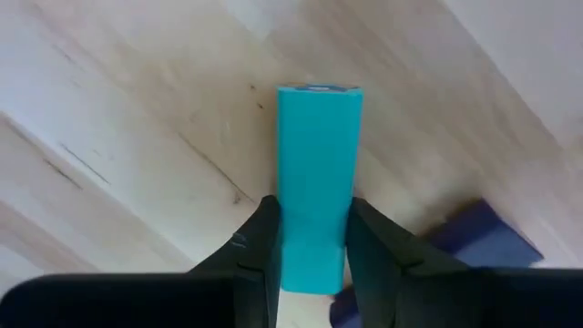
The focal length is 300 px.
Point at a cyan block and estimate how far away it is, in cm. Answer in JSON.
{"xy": [319, 107], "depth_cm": 8.0}
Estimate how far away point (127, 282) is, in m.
0.034
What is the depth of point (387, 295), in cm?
6.9
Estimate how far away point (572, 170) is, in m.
0.084
